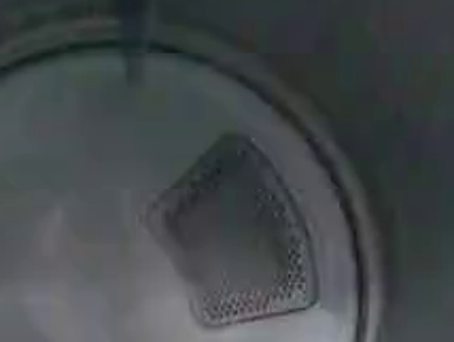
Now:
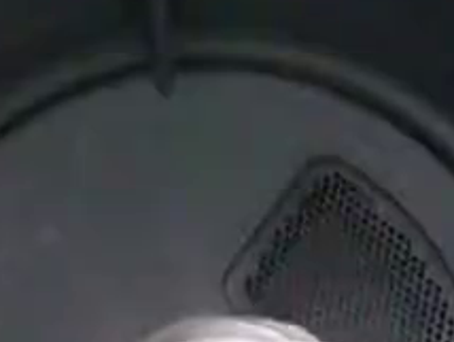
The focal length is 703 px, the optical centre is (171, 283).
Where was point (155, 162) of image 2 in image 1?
[115, 117]
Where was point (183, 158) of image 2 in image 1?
[135, 117]
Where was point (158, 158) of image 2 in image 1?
[117, 114]
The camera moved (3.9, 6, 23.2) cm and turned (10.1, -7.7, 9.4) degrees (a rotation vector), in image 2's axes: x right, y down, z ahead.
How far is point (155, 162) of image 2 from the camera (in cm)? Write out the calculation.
Match in image 1: (115, 117)
Lens distortion: small
Without the rotation = (115, 117) rotated by (-10.1, 7.7, -9.4) degrees = (194, 247)
Disparity in y = 247 - 162 = 85 px
Pixels from centre = 247 - 283 = -36 px
Depth = (focal length · move down - pixels from centre · move ahead) / disparity = (703 · 6 - (-36) · 23.2) / 85 = (4218 - (-835.2)) / 85 = 5053.2 / 85 = 59.4 cm
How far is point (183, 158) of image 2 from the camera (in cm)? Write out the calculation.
Match in image 1: (135, 117)
Lens distortion: small
Without the rotation = (135, 117) rotated by (-10.1, 7.7, -9.4) degrees = (213, 244)
Disparity in y = 244 - 158 = 86 px
Pixels from centre = 244 - 283 = -39 px
Depth = (focal length · move down - pixels from centre · move ahead) / disparity = (703 · 6 - (-39) · 23.2) / 86 = (4218 - (-904.8)) / 86 = 5122.8 / 86 = 59.6 cm
